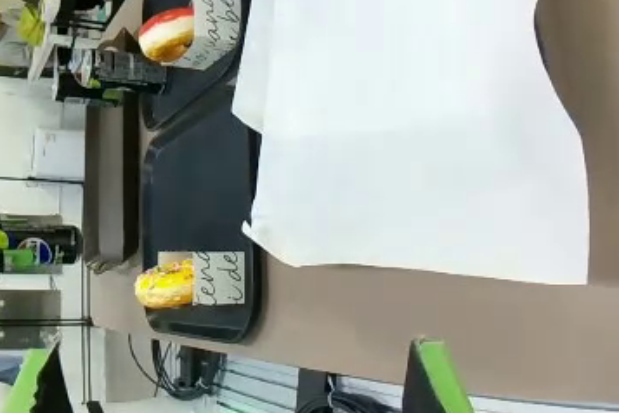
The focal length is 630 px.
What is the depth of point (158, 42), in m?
0.660
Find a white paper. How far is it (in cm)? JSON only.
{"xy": [219, 271], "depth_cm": 59.9}
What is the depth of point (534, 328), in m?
0.298
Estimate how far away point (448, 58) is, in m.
0.344
